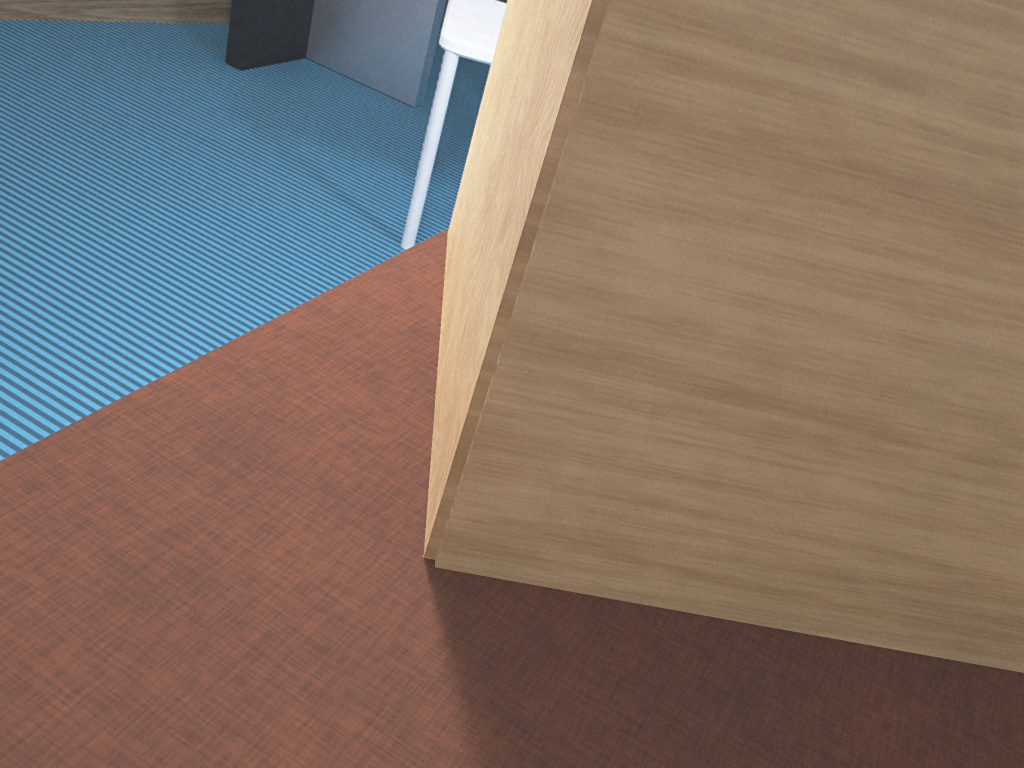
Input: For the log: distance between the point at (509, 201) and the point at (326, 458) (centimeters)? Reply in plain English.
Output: About 12.1 centimetres.
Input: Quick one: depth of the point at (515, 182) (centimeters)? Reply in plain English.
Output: 30.2 centimetres or so.
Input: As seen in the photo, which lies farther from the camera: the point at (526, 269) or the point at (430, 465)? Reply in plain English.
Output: The point at (430, 465) is the farther one.
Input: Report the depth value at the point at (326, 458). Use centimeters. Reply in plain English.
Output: I'd estimate 36.2 centimetres.
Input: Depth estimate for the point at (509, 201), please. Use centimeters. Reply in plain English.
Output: I'd say 30.7 centimetres.
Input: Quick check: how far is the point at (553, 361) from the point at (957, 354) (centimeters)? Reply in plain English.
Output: The distance is about 11.8 centimetres.
